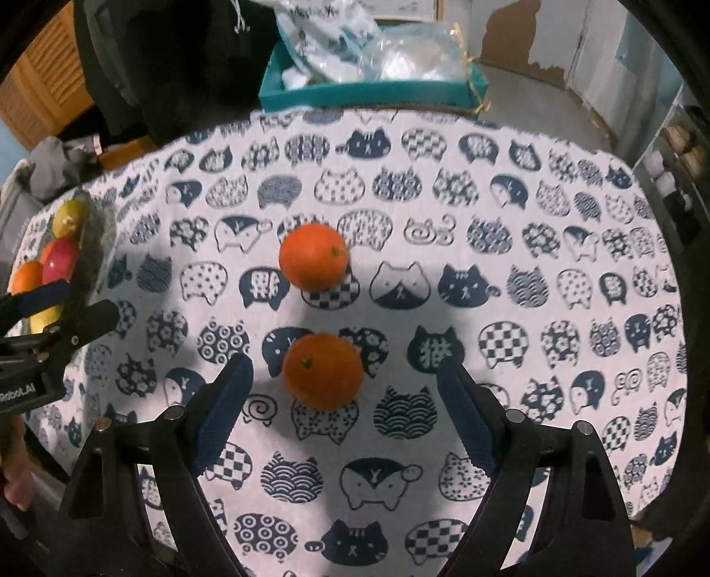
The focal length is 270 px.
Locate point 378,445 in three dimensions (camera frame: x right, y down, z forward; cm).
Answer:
(2.2, 9.8, 14.9)

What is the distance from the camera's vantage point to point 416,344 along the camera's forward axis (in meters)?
0.174

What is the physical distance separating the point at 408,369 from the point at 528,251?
0.138m

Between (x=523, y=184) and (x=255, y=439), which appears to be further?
(x=523, y=184)

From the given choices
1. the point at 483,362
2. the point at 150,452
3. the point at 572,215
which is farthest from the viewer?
the point at 572,215

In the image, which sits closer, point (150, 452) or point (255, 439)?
point (150, 452)

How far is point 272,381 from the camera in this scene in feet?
0.564

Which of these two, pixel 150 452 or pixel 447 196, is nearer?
pixel 150 452

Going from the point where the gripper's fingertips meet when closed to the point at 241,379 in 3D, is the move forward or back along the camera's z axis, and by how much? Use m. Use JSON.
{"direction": "back", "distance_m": 0.028}

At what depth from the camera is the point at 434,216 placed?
0.204m

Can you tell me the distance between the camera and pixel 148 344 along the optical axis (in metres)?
0.175

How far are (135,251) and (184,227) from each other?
0.180 feet

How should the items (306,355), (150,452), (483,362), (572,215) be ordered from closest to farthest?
1. (150,452)
2. (306,355)
3. (483,362)
4. (572,215)

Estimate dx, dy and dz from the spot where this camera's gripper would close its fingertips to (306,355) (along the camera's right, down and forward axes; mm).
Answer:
(-20, -1, 11)

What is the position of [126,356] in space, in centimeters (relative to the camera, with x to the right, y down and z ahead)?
(-17.3, 5.5, 16.3)

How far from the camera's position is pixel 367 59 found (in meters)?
0.321

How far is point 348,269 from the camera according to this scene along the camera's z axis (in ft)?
0.647

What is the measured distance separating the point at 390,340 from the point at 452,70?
0.406m

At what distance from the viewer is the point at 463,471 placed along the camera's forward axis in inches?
5.16

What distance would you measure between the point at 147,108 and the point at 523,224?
65.7 centimetres

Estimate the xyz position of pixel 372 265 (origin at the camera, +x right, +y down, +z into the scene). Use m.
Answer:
(0.021, -0.016, 0.196)

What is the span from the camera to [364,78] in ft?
1.120

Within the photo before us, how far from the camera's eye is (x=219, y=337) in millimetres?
183

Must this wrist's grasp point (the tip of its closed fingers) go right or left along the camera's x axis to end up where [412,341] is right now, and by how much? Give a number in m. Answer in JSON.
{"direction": "right", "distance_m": 0.045}

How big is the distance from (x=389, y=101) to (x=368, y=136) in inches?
6.88

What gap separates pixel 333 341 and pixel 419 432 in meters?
0.081

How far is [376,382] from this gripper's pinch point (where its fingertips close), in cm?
4.9
